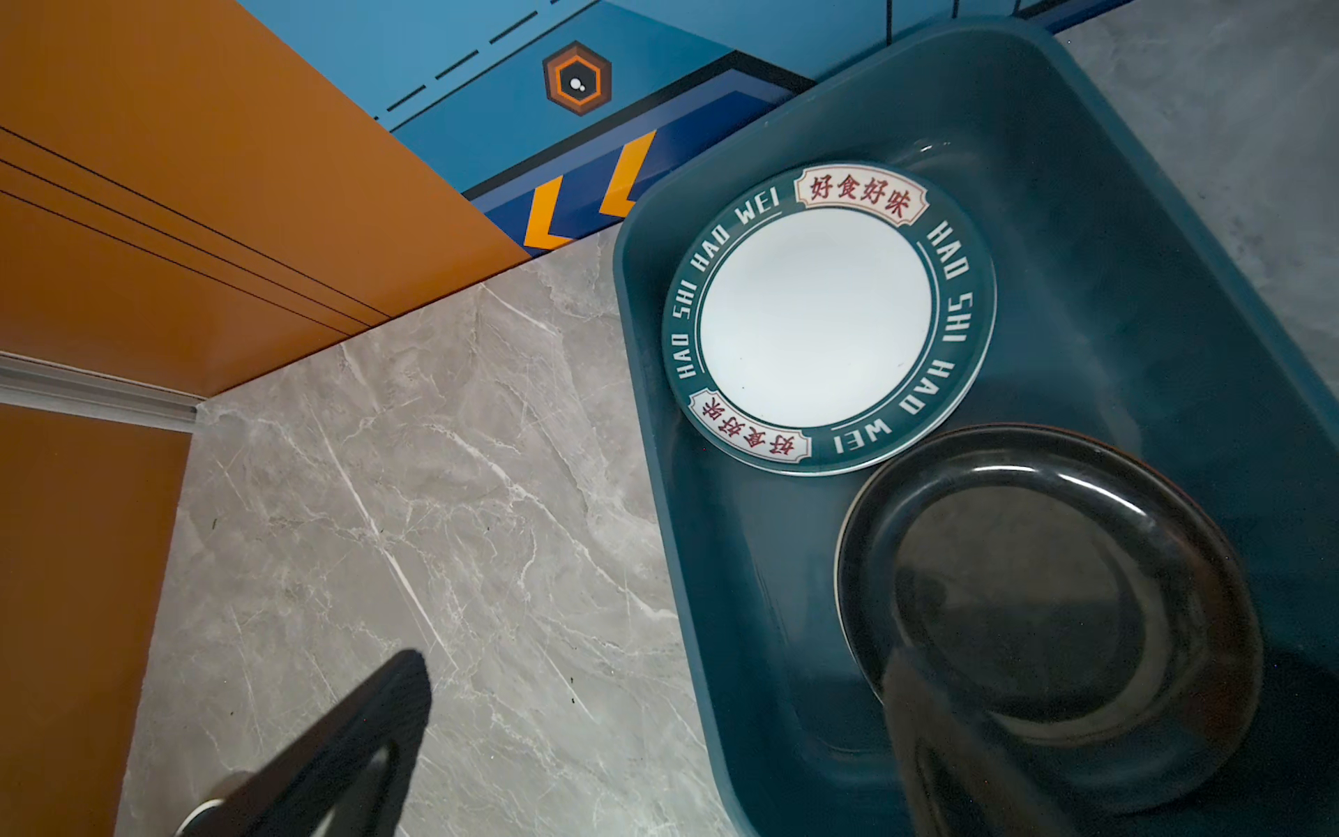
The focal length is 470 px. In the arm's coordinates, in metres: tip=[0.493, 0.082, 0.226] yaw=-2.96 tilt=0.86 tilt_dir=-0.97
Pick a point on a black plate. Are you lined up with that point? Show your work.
Black plate: at (1050, 615)
Spot straight below the gripper: (805, 605)
Gap right in the image ≈ 0.110 m
Gap up in the image ≈ 0.002 m
Image right, in the arm's axes = (cos(yaw), sin(yaw)) = (cos(-2.96), sin(-2.96)) = (-0.984, -0.181)
Image up, in the arm's axes = (-sin(yaw), cos(yaw)) = (0.181, -0.984)
Move = gap right × image right + gap up × image up = 0.110 × (-0.984, -0.181) + 0.002 × (0.181, -0.984) = (-0.108, -0.022) m
New position = tip + move = (0.493, 0.082) + (-0.108, -0.022) = (0.385, 0.060) m
Length of the move = √((-0.108)² + (-0.022)²) = 0.110 m
Lined up (within 0.02 m)? 0.110 ≥ 0.02, so no
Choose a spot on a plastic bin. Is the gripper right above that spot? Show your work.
Plastic bin: at (1160, 291)
Spot straight below the gripper: (805, 605)
Gap right in the image ≈ 0.165 m
Gap up in the image ≈ 0.128 m
Image right, in the arm's axes = (cos(yaw), sin(yaw)) = (cos(-2.96), sin(-2.96)) = (-0.984, -0.181)
Image up, in the arm's axes = (-sin(yaw), cos(yaw)) = (0.181, -0.984)
Move = gap right × image right + gap up × image up = 0.165 × (-0.984, -0.181) + 0.128 × (0.181, -0.984) = (-0.139, -0.156) m
New position = tip + move = (0.493, 0.082) + (-0.139, -0.156) = (0.354, -0.074) m
Length of the move = √((-0.139)² + (-0.156)²) = 0.209 m
Lined up (within 0.02 m)? 0.209 ≥ 0.02, so no
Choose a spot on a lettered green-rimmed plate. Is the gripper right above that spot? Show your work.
Lettered green-rimmed plate: at (814, 317)
Spot straight below the gripper: (805, 605)
Gap right in the image ≈ 0.021 m
Gap up in the image ≈ 0.155 m
Image right, in the arm's axes = (cos(yaw), sin(yaw)) = (cos(-2.96), sin(-2.96)) = (-0.984, -0.181)
Image up, in the arm's axes = (-sin(yaw), cos(yaw)) = (0.181, -0.984)
Move = gap right × image right + gap up × image up = 0.021 × (-0.984, -0.181) + 0.155 × (0.181, -0.984) = (0.007, -0.156) m
New position = tip + move = (0.493, 0.082) + (0.007, -0.156) = (0.500, -0.074) m
Length of the move = √(0.007² + (-0.156)²) = 0.156 m
Lined up (within 0.02 m)? 0.156 ≥ 0.02, so no
